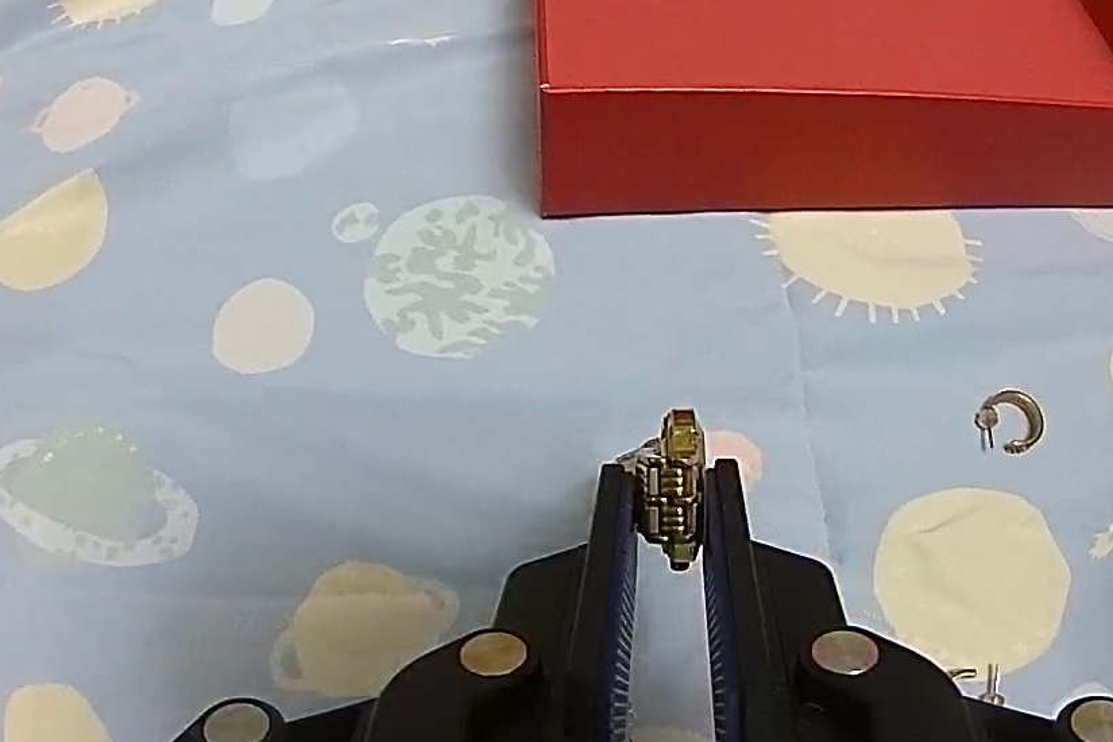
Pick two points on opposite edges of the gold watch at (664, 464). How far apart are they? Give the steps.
Actual span ≈ 2.1 cm
Endpoints: (664, 416), (664, 553)
Span in the image = 553 - 416 = 137 px
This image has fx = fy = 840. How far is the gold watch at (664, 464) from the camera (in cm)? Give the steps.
Depth = focal length * actual span / span in the image = 840 * 2.1 / 137 = 12.9 cm
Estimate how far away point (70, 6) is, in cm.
25.9
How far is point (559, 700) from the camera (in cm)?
7.1
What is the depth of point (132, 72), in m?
0.247
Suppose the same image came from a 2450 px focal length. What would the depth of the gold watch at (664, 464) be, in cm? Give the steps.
Depth = focal length * actual span / span in the image = 2450 * 2.1 / 137 = 37.6 cm
